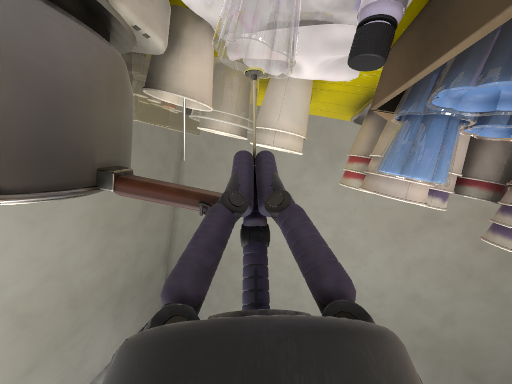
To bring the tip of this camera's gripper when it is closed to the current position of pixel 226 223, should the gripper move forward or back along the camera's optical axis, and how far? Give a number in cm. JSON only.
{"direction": "back", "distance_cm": 4.9}

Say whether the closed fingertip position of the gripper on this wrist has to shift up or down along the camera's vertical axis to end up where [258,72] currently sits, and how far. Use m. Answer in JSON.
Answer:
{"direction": "up", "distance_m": 0.060}

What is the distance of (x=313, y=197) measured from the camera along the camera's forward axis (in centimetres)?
142.1

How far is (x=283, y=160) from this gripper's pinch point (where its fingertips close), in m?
1.332

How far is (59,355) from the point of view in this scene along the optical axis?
102.2 cm

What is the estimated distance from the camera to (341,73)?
0.189m

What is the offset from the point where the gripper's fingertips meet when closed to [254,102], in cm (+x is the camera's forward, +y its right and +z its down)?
(-0.6, 0.0, -4.4)

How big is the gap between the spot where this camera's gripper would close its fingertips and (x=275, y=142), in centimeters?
12.2

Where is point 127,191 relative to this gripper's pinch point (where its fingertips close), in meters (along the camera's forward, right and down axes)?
(0.002, -0.087, 0.013)

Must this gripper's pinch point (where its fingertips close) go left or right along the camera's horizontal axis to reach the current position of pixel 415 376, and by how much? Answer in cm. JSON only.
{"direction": "right", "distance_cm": 3.4}

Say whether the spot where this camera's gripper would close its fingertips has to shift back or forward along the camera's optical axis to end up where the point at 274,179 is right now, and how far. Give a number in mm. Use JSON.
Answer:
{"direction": "back", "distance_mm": 23}

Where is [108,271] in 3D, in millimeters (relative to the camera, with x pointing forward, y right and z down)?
(1193, -917, 494)

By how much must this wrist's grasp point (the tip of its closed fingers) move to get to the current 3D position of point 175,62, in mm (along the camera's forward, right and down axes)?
(53, -75, -109)

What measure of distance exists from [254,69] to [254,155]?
5.1 cm

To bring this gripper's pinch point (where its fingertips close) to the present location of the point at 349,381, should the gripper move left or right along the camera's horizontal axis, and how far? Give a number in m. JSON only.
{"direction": "right", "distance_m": 0.016}

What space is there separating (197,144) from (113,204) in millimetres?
731

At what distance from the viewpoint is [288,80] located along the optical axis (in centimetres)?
23.0

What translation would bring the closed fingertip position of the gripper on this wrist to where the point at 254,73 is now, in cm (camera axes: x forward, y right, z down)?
(-1.1, 0.0, -6.0)

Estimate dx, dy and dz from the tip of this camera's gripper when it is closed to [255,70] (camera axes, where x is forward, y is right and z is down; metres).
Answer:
(-0.014, 0.001, -0.059)
